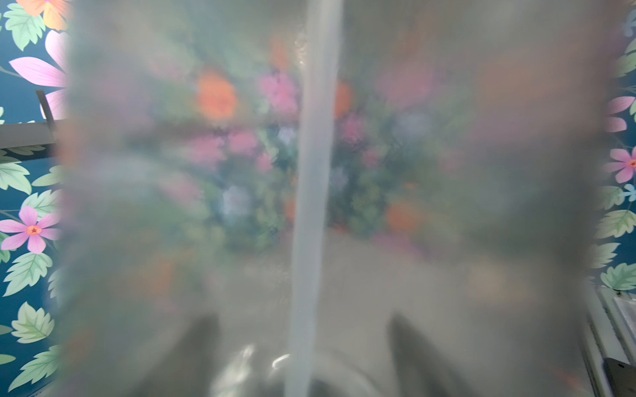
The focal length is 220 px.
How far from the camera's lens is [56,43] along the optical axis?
39.1 cm

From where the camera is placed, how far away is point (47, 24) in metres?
0.378

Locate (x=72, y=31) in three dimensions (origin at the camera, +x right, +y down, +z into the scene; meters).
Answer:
(-0.421, -0.284, 0.397)

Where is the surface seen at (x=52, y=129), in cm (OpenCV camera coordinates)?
(-46.6, -12.2, 40.5)

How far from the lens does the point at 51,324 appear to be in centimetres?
44.6

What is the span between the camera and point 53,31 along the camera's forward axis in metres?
0.386

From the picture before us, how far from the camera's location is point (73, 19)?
395 millimetres

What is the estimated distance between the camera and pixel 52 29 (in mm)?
384

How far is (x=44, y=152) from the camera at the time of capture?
413mm

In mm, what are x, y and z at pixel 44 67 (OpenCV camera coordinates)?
(-456, -217, 384)

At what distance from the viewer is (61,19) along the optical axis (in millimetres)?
391

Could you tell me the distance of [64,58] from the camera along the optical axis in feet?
1.312
